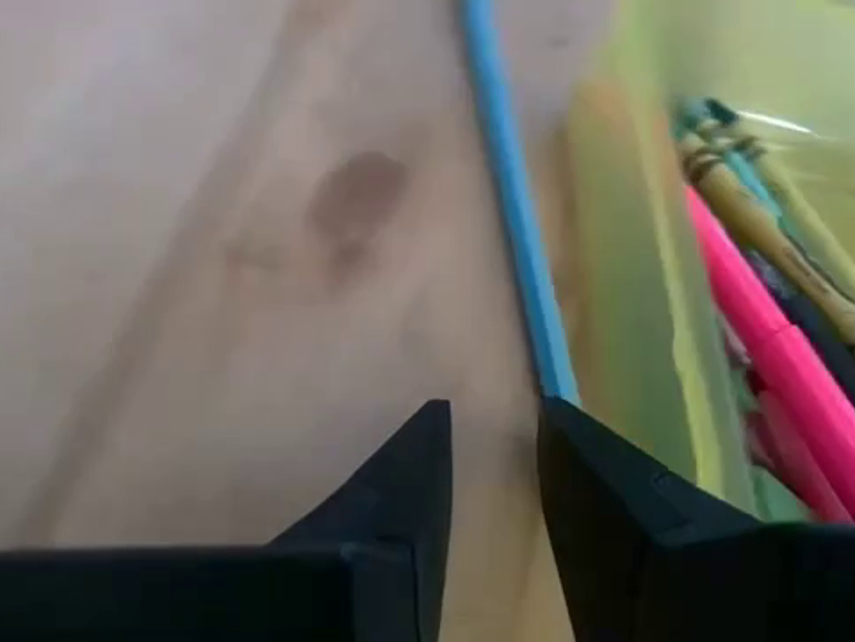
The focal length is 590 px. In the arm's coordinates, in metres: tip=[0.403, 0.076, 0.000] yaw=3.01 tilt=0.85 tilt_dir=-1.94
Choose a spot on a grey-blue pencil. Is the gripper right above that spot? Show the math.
Grey-blue pencil: at (506, 195)
Going straight down, the gripper lands at: (473, 440)
Error right in the picture ~ 0.008 m
Error up in the picture ~ 0.060 m
Picture right, in the arm's axes = (cos(yaw), sin(yaw)) = (cos(3.01), sin(3.01)) = (-0.991, 0.131)
Picture up, in the arm's axes = (-sin(yaw), cos(yaw)) = (-0.131, -0.991)
Move = error right * picture right + error up * picture up = 0.008 * (-0.991, 0.131) + 0.060 * (-0.131, -0.991) = (-0.016, -0.058) m
Target = tip + move = (0.403, 0.076) + (-0.016, -0.058) = (0.387, 0.018) m
Length of the move = sqrt((-0.016)**2 + (-0.058)**2) = 0.060 m
Lined up (within 0.02 m)? 0.060 >= 0.02, so no
